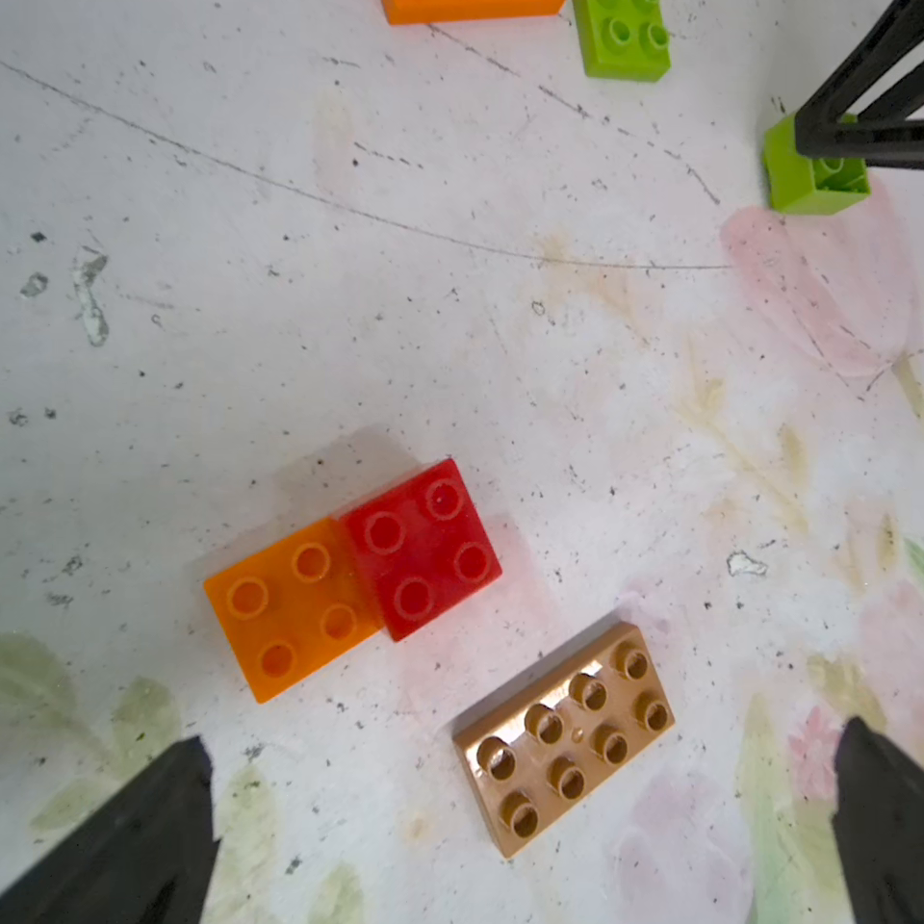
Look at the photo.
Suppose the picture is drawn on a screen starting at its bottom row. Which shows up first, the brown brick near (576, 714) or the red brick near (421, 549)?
the brown brick

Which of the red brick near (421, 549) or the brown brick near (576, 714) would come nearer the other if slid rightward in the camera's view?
the red brick

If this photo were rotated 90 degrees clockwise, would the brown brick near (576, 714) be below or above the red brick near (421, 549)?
below

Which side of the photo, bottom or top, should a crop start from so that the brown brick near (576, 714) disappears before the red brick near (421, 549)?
bottom

